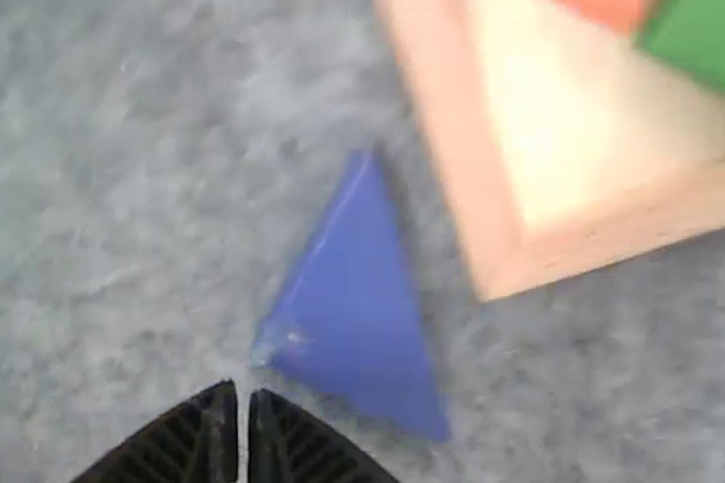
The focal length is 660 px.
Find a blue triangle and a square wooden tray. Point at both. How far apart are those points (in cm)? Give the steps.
Blue triangle: pixel (342, 331), depth ≈ 13.9 cm
Square wooden tray: pixel (585, 156), depth ≈ 12.1 cm
Difference in the image plane ≈ 5.4 cm
Depth difference = 13.9 - 12.1 = 1.8 cm
Straight-line distance = sqrt(difference in the image plane^2 + depth difference^2) = sqrt(5.4^2 + 1.8^2) = 5.7 cm
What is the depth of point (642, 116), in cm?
11.7
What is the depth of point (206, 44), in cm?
11.4
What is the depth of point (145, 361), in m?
0.146
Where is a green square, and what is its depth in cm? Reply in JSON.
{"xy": [695, 29], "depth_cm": 10.8}
